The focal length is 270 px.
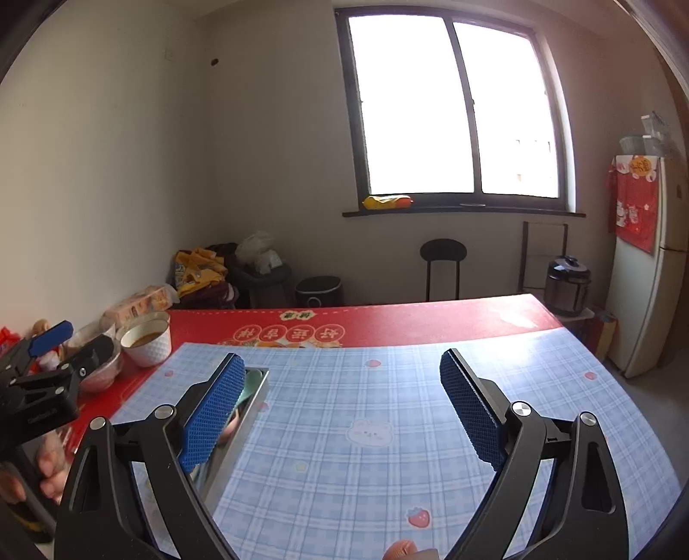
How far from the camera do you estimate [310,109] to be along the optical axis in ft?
3.876

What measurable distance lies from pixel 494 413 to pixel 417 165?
151.0 centimetres

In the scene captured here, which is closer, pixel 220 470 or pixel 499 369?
pixel 220 470

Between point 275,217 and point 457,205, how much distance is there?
0.973m

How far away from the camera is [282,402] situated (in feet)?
1.340

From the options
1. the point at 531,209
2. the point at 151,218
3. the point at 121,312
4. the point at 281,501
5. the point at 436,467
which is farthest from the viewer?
the point at 531,209

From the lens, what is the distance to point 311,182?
130.9cm

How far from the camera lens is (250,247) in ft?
4.049

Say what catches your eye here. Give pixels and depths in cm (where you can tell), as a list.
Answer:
- tray [240,424]: 31.6 cm
- fridge [645,276]

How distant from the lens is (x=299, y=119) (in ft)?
3.958

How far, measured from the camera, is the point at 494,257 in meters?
1.308

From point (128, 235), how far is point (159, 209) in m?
0.227

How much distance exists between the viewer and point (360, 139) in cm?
126.6

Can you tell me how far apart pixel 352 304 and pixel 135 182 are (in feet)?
4.131

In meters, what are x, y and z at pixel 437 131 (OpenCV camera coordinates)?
(0.551, -0.876, 1.250)

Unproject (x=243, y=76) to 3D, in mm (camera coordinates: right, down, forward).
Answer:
(-558, -1223, 1115)

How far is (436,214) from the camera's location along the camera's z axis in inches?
50.39

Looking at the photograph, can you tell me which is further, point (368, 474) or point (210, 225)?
point (210, 225)
